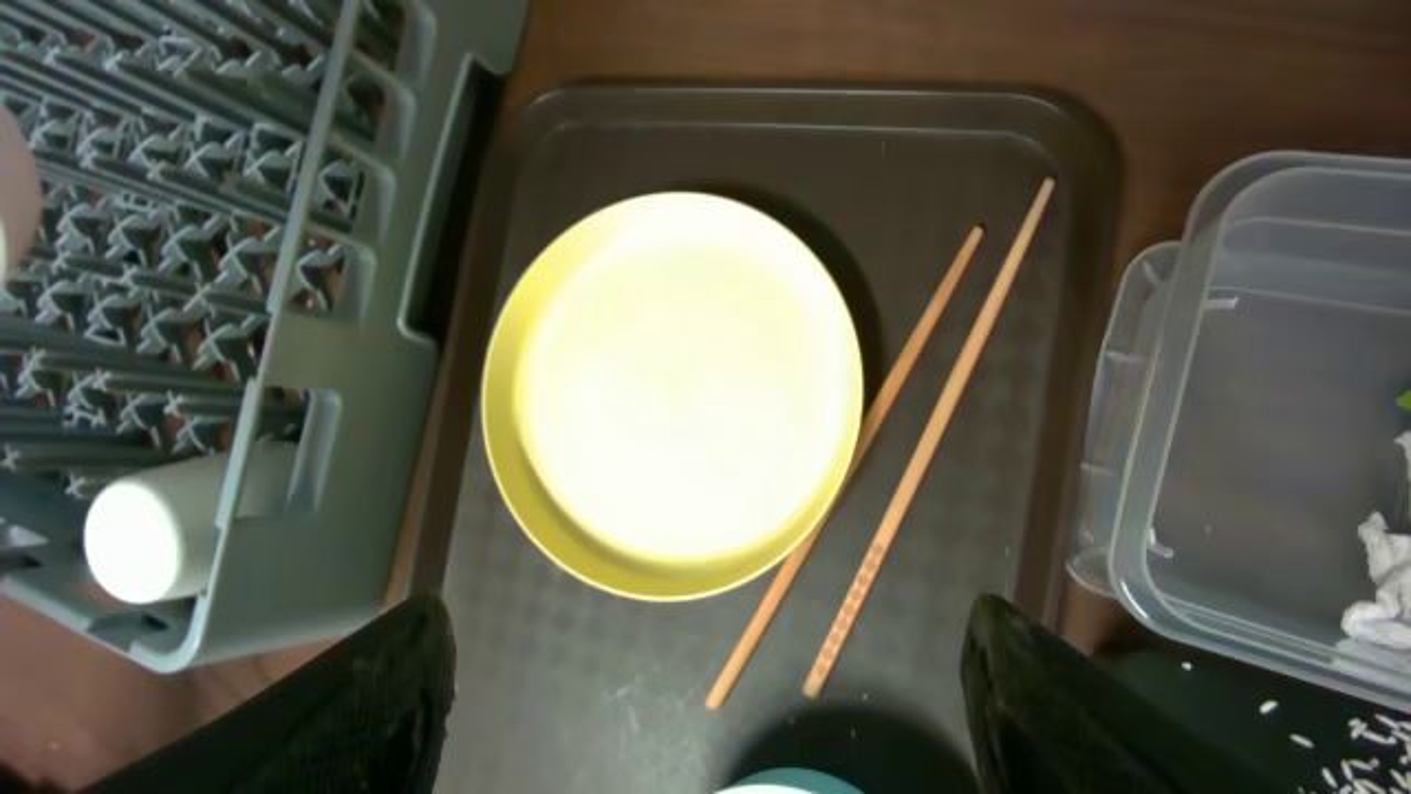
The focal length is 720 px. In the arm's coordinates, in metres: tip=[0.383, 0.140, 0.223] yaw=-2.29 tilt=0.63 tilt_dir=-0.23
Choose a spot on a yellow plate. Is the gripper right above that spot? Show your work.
Yellow plate: at (673, 389)
Spot straight below the gripper: (872, 538)
Gap right in the picture ≈ -0.091 m
Gap up in the picture ≈ 0.067 m
Picture right, in the arm's axes = (cos(yaw), sin(yaw)) = (cos(-2.29), sin(-2.29)) = (-0.659, -0.752)
Picture up, in the arm's axes = (-sin(yaw), cos(yaw)) = (0.752, -0.659)
Move = gap right * picture right + gap up * picture up = -0.091 * (-0.659, -0.752) + 0.067 * (0.752, -0.659) = (0.110, 0.024) m
Target = tip + move = (0.383, 0.140) + (0.110, 0.024) = (0.493, 0.164) m
Distance to move = sqrt(0.110^2 + 0.024^2) = 0.113 m
Lined up (within 0.02 m)? 0.113 >= 0.02, so no
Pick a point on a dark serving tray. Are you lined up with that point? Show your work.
Dark serving tray: at (878, 168)
Spot straight below the gripper: (872, 538)
Gap right in the picture ≈ 0.007 m
Gap up in the picture ≈ 0.164 m
Picture right, in the arm's axes = (cos(yaw), sin(yaw)) = (cos(-2.29), sin(-2.29)) = (-0.659, -0.752)
Picture up, in the arm's axes = (-sin(yaw), cos(yaw)) = (0.752, -0.659)
Move = gap right * picture right + gap up * picture up = 0.007 * (-0.659, -0.752) + 0.164 * (0.752, -0.659) = (0.119, -0.113) m
Target = tip + move = (0.383, 0.140) + (0.119, -0.113) = (0.502, 0.027) m
Distance to move = sqrt(0.119^2 + (-0.113)^2) = 0.164 m
Lined up (within 0.02 m)? 0.164 >= 0.02, so no
